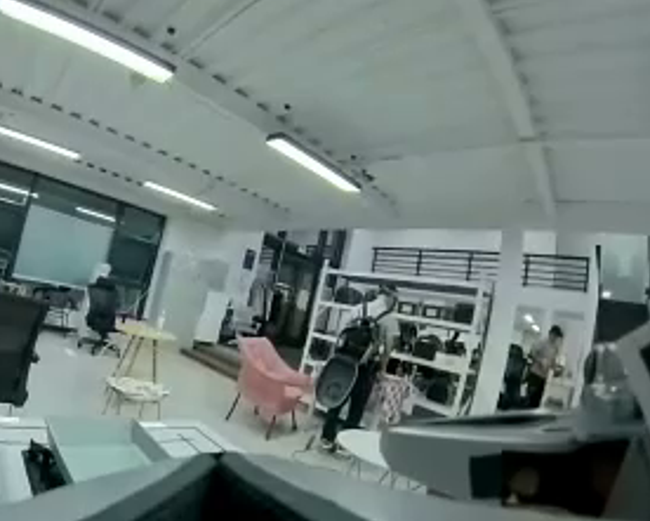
Checking: how far is the spot at pixel (500, 319) from my camera right now? -> Somewhere near 3.94 metres.
Let me know the depth of the spot at pixel (156, 288). -> 4.54 metres from the camera.
What is the Euclidean distance between the spot at pixel (500, 319) and the spot at pixel (465, 486)? -> Close to 4.24 metres.
Say which is more distant from the camera: the spot at pixel (465, 486) or the spot at pixel (257, 86). -> My answer is the spot at pixel (257, 86).
